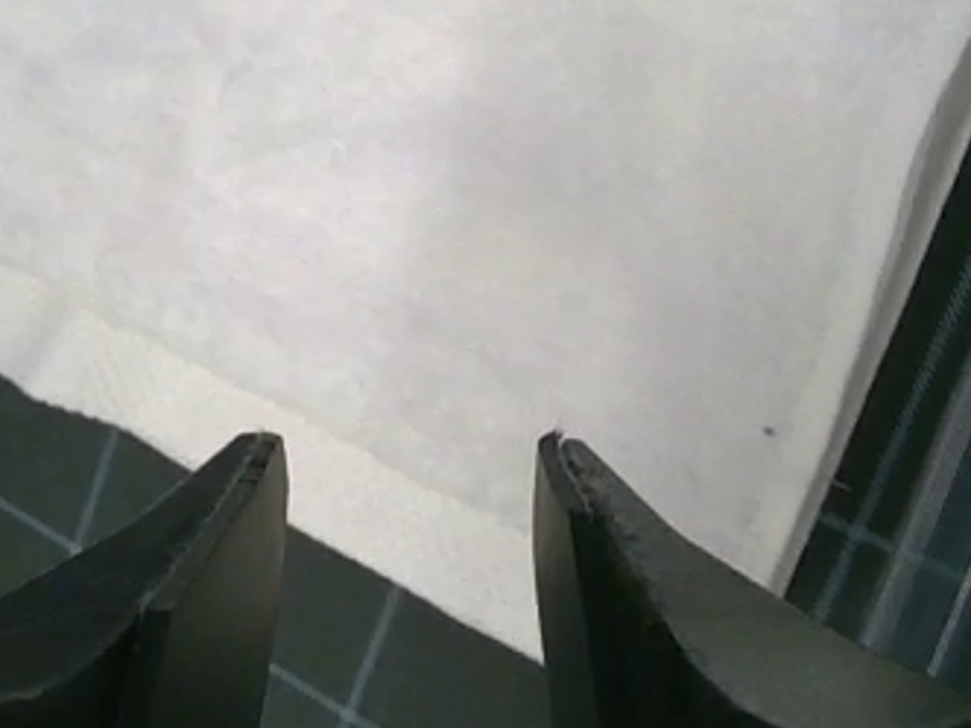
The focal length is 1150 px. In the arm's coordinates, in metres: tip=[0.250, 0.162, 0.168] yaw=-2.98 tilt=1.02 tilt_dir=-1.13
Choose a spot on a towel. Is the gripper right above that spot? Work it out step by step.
Towel: at (334, 92)
Where the gripper would land: (641, 446)
Offset right in the image ~ -0.080 m
Offset up in the image ~ 0.093 m
Image right, in the arm's axes = (cos(yaw), sin(yaw)) = (cos(-2.98), sin(-2.98)) = (-0.987, -0.161)
Image up, in the arm's axes = (-sin(yaw), cos(yaw)) = (0.161, -0.987)
Move = offset right * image right + offset up * image up = -0.080 * (-0.987, -0.161) + 0.093 * (0.161, -0.987) = (0.094, -0.079) m
New position = tip + move = (0.250, 0.162) + (0.094, -0.079) = (0.344, 0.083) m
Distance to move = sqrt(0.094**2 + (-0.079)**2) = 0.123 m
Lined up (within 0.02 m)? 0.123 >= 0.02, so no
